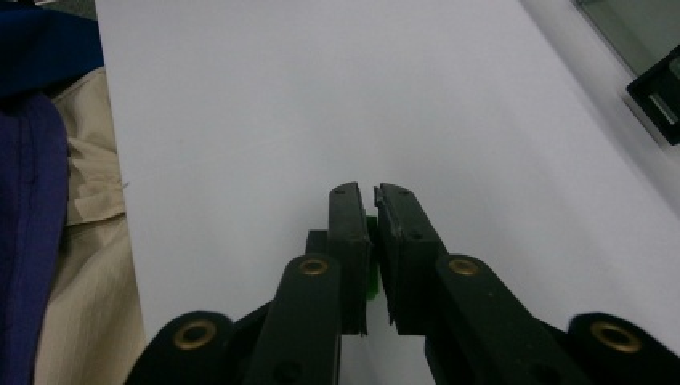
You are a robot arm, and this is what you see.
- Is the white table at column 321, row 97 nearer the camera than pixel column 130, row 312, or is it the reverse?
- The white table at column 321, row 97
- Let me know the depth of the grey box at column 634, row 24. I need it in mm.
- 139 mm
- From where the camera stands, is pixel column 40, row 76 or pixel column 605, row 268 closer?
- Pixel column 605, row 268
